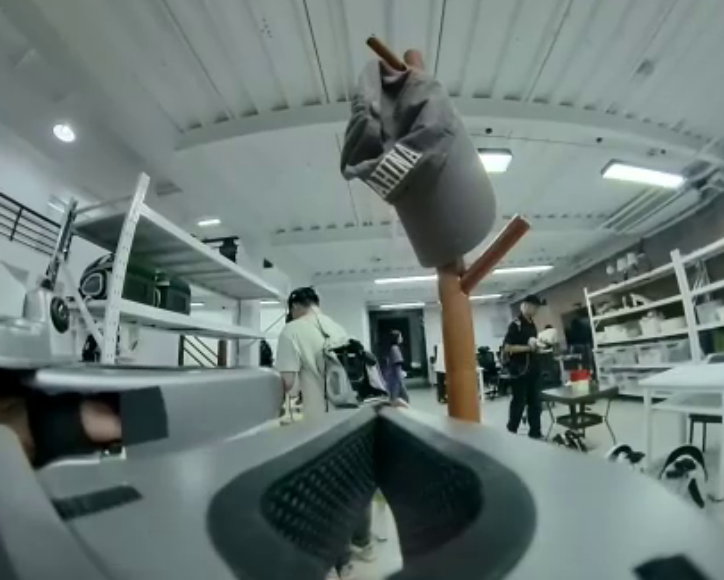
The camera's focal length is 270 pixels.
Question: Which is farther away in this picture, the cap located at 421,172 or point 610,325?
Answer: I'd go with point 610,325.

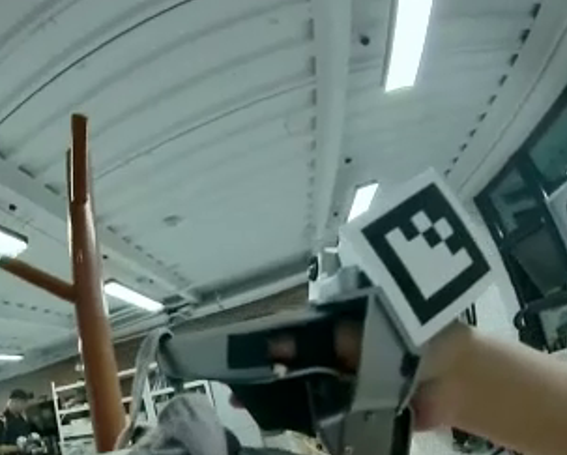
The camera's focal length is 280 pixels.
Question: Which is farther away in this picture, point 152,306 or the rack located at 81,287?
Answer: I'd go with point 152,306.

